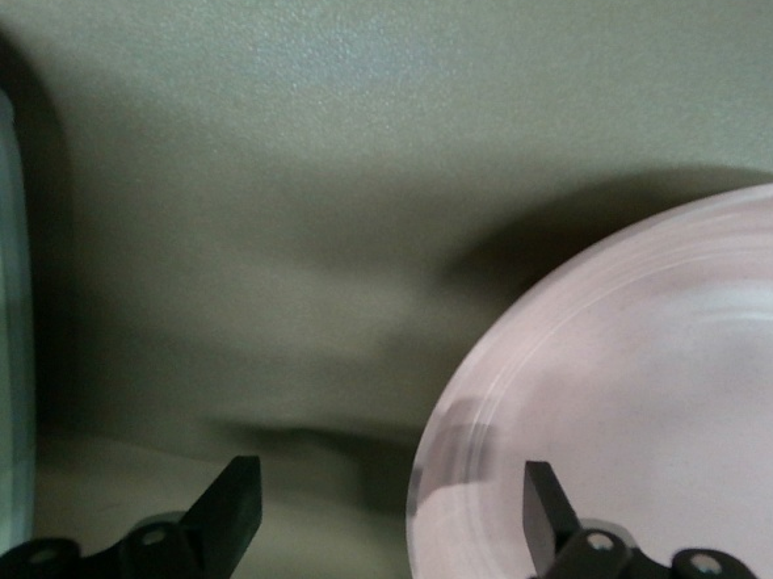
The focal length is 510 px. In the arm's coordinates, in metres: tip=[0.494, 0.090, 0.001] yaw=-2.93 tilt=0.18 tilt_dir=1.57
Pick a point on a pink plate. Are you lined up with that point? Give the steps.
Pink plate: at (666, 368)
Going straight down, the gripper lands at: (393, 483)
Gap right in the picture ≈ 0.084 m
Gap up in the picture ≈ 0.042 m
Picture right, in the arm's axes = (cos(yaw), sin(yaw)) = (cos(-2.93), sin(-2.93)) = (-0.978, -0.210)
Picture up, in the arm's axes = (-sin(yaw), cos(yaw)) = (0.210, -0.978)
Move = gap right * picture right + gap up * picture up = 0.084 * (-0.978, -0.210) + 0.042 * (0.210, -0.978) = (-0.073, -0.059) m
Goal = tip + move = (0.494, 0.090) + (-0.073, -0.059) = (0.421, 0.031) m
Distance to move = sqrt((-0.073)^2 + (-0.059)^2) = 0.094 m
Lined up (within 0.02 m)? 0.094 >= 0.02, so no
